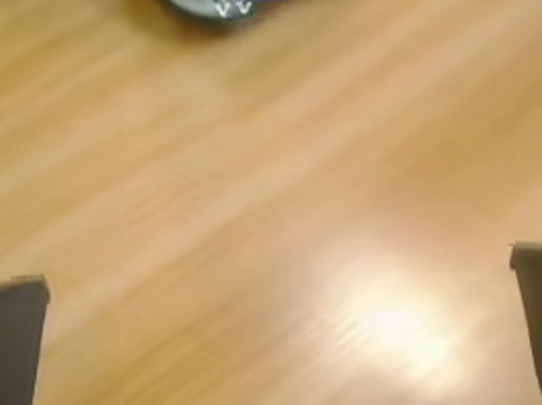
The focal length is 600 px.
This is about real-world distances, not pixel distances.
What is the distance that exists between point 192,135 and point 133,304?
84mm

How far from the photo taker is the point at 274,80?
1.010 feet

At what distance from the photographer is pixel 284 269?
0.928 ft

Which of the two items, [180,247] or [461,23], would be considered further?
[461,23]

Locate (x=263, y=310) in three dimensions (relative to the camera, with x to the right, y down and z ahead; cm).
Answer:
(-0.3, 4.9, 27.6)

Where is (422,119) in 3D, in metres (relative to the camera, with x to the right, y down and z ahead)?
(0.077, -0.041, 0.320)

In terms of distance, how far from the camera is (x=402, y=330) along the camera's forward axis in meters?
0.287

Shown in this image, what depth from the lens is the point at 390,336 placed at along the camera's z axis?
0.285 meters

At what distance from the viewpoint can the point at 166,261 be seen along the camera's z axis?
0.894 feet

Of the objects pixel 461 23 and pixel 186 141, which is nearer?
pixel 186 141

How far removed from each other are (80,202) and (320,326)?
0.402ft

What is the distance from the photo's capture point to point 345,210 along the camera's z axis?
0.298 m

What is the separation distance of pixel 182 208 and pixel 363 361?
111mm

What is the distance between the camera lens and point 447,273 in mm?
300

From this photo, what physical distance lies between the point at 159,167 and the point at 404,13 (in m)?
0.152

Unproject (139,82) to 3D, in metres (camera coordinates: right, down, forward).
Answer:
(-0.060, -0.054, 0.293)

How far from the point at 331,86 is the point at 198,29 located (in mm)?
69

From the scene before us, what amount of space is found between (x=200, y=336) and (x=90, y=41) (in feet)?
0.470

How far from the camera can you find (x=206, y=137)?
293mm

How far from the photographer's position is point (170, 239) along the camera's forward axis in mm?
276
